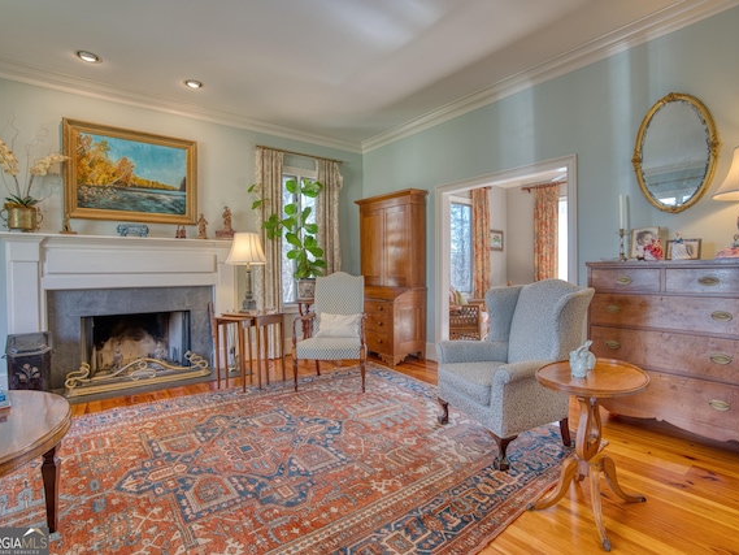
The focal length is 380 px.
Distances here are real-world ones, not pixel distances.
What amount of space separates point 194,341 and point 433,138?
3.74 meters

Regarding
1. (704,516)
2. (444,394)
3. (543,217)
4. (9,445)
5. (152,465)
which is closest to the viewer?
(9,445)

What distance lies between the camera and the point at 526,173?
368 centimetres

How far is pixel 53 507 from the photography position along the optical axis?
5.62 ft

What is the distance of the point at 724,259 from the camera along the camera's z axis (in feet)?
7.19

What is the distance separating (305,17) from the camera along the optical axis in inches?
111

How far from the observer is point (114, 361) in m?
4.27

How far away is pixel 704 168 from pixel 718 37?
2.90 feet

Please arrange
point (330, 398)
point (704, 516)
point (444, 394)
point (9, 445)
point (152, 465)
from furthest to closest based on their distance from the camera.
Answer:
point (330, 398)
point (444, 394)
point (152, 465)
point (704, 516)
point (9, 445)

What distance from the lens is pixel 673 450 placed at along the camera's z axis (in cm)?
237

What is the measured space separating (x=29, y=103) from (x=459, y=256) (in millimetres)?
6054

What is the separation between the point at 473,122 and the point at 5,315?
5010mm

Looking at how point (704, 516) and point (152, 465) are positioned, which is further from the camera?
point (152, 465)

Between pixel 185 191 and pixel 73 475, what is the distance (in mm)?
3135

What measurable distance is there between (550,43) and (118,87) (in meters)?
4.22

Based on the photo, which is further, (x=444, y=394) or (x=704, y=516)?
(x=444, y=394)

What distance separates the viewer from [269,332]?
492cm

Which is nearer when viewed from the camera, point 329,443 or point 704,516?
point 704,516

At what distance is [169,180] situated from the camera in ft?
14.4

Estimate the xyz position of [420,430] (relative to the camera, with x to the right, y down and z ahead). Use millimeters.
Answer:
(364, 1087, 2687)

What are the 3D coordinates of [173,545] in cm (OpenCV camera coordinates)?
(-82, 112, 162)

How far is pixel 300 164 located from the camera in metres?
5.35

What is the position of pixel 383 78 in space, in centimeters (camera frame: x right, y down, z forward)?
(15, -197, 377)
